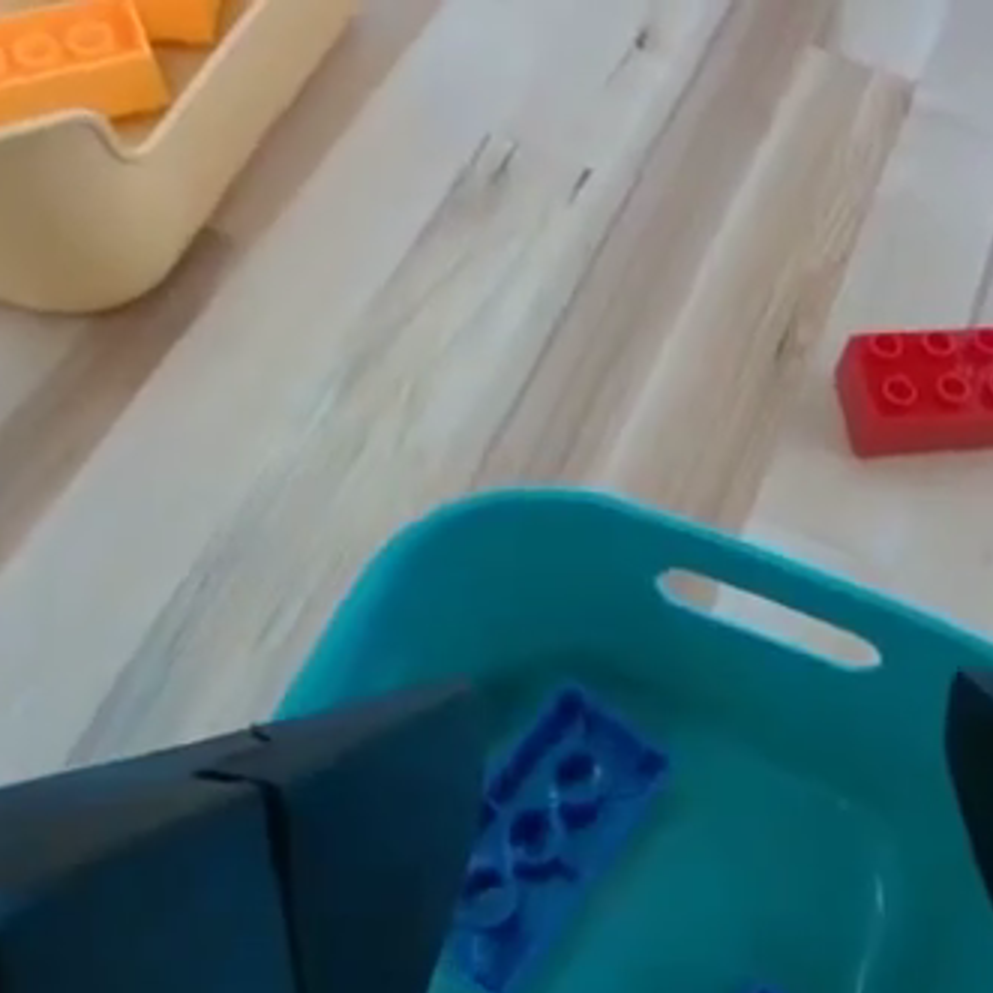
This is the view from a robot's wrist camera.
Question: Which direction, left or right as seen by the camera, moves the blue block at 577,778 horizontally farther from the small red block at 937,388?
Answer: left

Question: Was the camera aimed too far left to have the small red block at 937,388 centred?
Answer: yes

